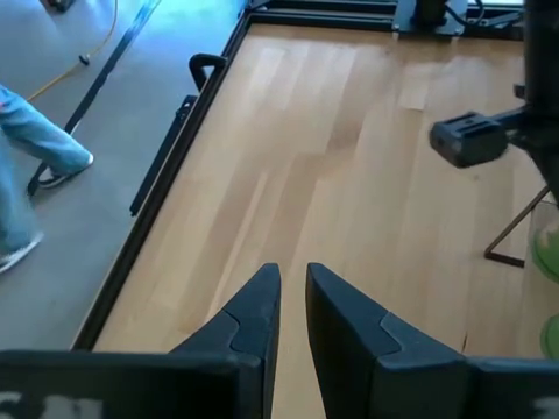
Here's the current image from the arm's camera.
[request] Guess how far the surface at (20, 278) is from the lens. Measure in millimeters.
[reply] Approximately 1522 millimeters
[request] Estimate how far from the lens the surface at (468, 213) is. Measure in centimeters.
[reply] Approximately 56.3 centimeters
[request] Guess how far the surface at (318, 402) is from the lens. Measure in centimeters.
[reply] Approximately 46.6 centimeters
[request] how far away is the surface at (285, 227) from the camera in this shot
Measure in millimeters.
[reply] Approximately 587 millimeters
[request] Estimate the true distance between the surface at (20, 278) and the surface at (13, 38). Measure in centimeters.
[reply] Approximately 188.6 centimeters
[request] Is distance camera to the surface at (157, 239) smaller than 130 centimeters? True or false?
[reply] True
